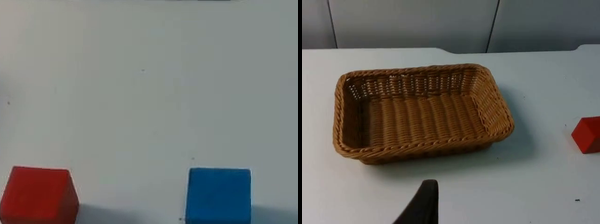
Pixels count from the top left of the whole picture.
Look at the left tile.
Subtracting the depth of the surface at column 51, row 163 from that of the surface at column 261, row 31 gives 9.4 cm.
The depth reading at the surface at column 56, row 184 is 50.2 cm.
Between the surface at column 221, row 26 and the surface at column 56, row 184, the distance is 28.5 cm.
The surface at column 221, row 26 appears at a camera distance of 69.0 cm.
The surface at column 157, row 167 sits 56.8 cm from the camera.
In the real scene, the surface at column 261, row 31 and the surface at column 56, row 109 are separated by 23.2 cm, point to point.
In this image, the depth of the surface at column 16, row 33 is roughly 72.0 cm.
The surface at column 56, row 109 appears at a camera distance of 63.1 cm.
